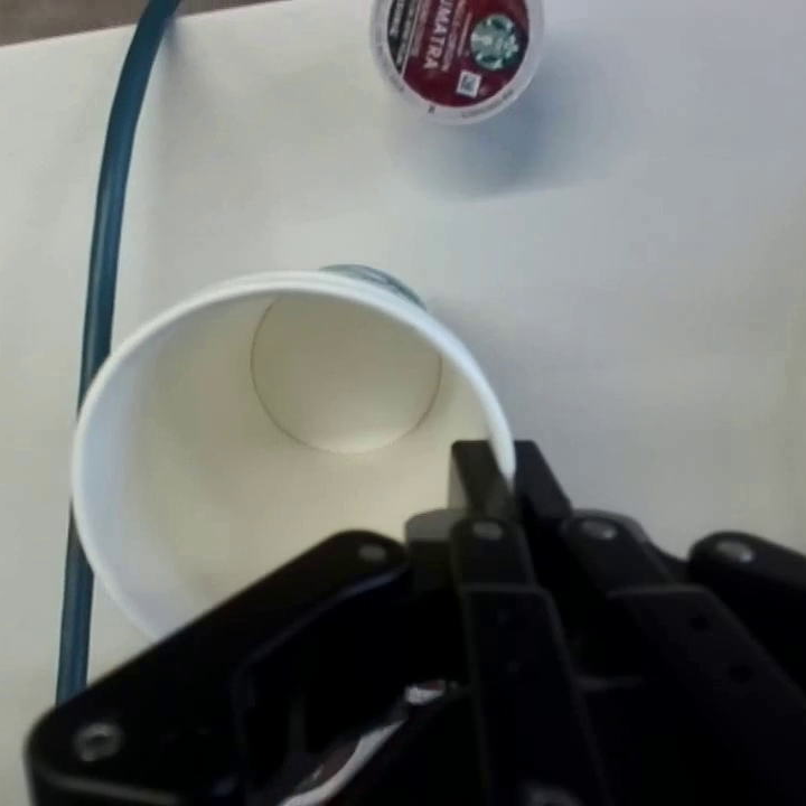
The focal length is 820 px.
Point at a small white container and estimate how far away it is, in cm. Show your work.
Location: (453, 46)
Endpoints: (376, 62), (537, 62)
Size in pixels = 537 - 376 = 161 px
Real size: about 4.6 cm
Depth = focal length * real size / size in pixels = 820 * 4.6 / 161 = 23.4 cm
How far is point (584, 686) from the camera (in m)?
0.098
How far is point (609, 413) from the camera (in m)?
0.311
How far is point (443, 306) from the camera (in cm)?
30.1
